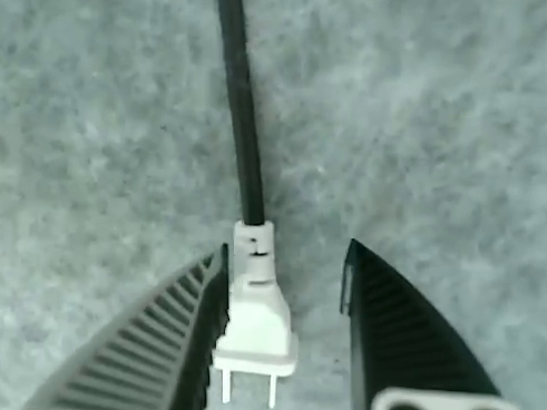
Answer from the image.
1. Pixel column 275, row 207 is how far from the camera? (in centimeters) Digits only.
14.1
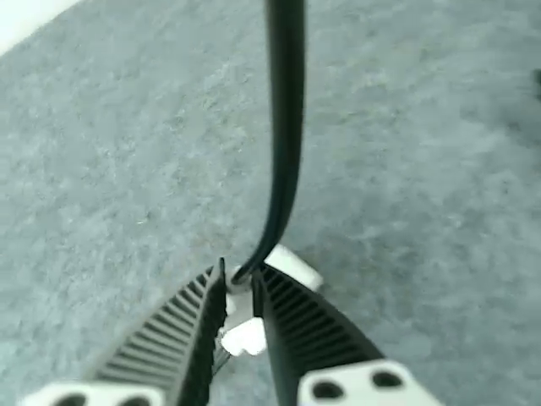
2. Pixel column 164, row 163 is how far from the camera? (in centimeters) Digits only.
22.8
